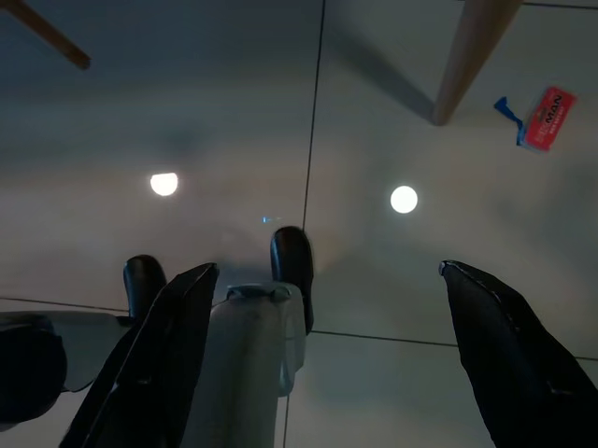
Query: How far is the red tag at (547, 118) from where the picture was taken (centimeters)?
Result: About 60.9 cm from the camera.
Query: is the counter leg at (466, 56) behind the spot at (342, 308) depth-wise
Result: no
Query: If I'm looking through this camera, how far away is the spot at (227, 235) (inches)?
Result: 26.4 in or so.
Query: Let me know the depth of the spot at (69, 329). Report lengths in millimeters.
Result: The depth is 419 mm.
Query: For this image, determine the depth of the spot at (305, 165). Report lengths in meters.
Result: I'd estimate 0.649 m.
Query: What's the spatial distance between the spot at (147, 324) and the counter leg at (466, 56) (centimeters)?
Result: Somewhere around 41.0 cm.
